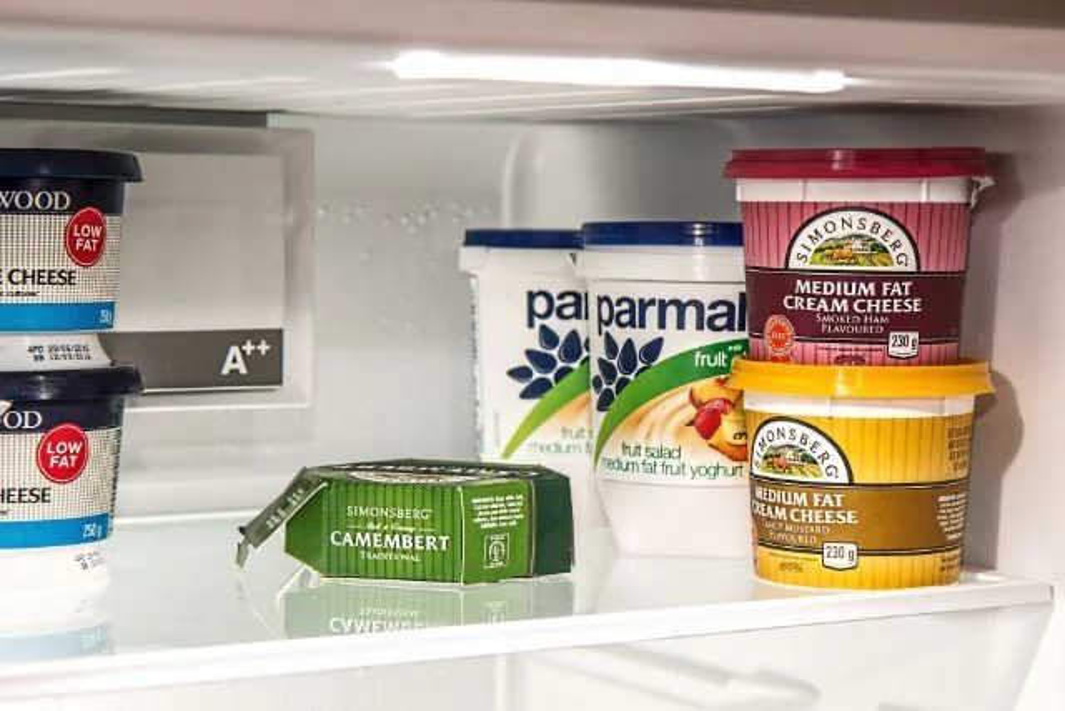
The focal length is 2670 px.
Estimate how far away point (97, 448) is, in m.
0.96
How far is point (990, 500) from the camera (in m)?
1.01
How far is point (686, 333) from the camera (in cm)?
102.1
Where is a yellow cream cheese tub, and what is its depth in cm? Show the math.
Position in the image: (859, 470)
Edge pixels: (819, 586), (892, 370)
Size in pixels = √((892 - 819)² + (586 - 370)²) = 228 px
Physical size ≈ 8.2 cm
Distance = focal length · physical size / size in pixels = 2670 · 8.2 / 228 = 96.0 cm
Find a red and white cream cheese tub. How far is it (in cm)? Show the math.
Position in the image: (856, 252)
Edge pixels: (746, 275), (969, 222)
Size in pixels = √((969 - 746)² + (275 - 222)²) = 229 px
Physical size ≈ 8.2 cm
Distance = focal length · physical size / size in pixels = 2670 · 8.2 / 229 = 95.6 cm
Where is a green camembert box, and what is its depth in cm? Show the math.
Position in the image: (423, 520)
Edge pixels: (243, 527), (569, 523)
Size in pixels = √((569 - 243)² + (527 - 523)²) = 326 px
Physical size ≈ 11.9 cm
Distance = focal length · physical size / size in pixels = 2670 · 11.9 / 326 = 97.5 cm
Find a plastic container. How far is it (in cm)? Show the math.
Position in the image: (668, 385)
Edge pixels: (658, 222), (681, 555)
Size in pixels = √((681 - 658)² + (555 - 222)²) = 334 px
Physical size ≈ 12.9 cm
Distance = focal length · physical size / size in pixels = 2670 · 12.9 / 334 = 103.1 cm
